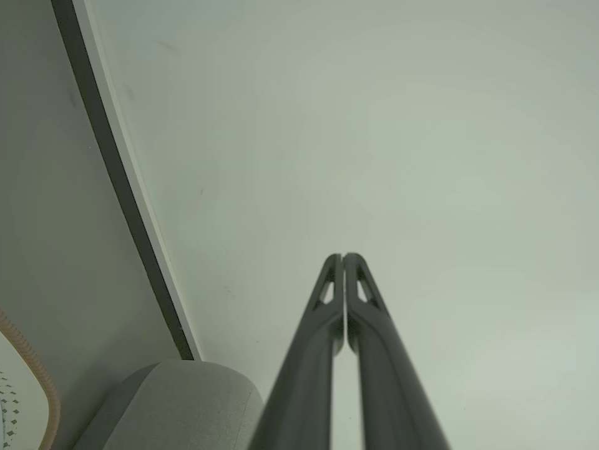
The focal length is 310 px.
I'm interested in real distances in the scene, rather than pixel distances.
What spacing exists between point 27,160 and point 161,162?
8.48 inches

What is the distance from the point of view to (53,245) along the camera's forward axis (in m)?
0.581

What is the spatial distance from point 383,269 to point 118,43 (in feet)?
2.297

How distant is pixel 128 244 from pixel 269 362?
0.521m

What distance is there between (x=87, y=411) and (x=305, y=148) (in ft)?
2.285

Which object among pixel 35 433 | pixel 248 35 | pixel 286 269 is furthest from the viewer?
pixel 286 269

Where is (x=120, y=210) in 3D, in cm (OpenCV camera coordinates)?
(-40.9, -3.3, 74.4)

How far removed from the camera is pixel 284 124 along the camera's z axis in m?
0.604

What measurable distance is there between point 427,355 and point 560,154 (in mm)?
627

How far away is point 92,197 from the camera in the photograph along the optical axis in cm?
67.1

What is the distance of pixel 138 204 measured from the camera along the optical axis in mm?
723

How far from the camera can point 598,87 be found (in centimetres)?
47.6

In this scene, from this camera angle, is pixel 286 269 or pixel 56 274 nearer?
pixel 56 274

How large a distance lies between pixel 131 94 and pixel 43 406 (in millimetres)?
532

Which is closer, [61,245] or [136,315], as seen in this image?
[61,245]

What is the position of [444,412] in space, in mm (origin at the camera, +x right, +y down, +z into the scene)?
(493, 640, 943)

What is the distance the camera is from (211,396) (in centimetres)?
62.6

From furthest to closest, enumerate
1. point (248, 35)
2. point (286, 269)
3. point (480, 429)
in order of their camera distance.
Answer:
point (480, 429) → point (286, 269) → point (248, 35)

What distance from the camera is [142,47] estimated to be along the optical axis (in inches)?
22.81

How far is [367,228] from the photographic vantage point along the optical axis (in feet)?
2.237

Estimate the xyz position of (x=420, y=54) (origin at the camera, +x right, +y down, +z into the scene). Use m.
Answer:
(0.211, -0.298, 0.513)

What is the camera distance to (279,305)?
2.709 feet

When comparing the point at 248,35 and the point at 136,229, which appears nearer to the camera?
the point at 248,35
